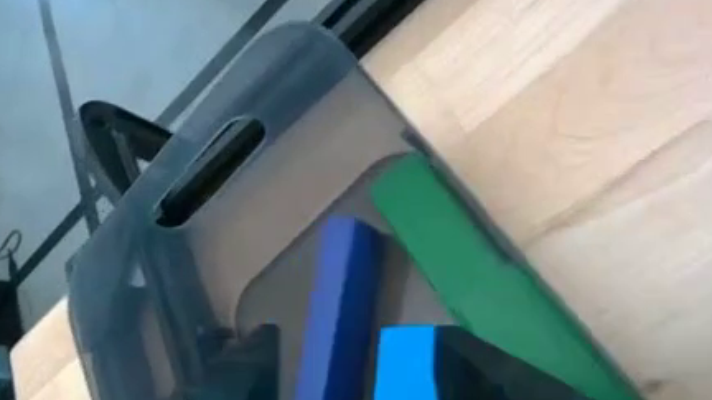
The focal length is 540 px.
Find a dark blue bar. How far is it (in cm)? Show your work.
Position in the image: (335, 316)
Edge pixels: (308, 314), (373, 324)
Apparent size = √((373 - 308)² + (324 - 314)²) = 66 px
Real size ≈ 2.6 cm
Depth = focal length · real size / apparent size = 540 · 2.6 / 66 = 21.3 cm
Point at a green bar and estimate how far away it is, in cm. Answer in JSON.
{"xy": [483, 292], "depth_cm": 16.7}
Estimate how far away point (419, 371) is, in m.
0.144
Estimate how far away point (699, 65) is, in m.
0.166
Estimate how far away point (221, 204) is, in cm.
27.6
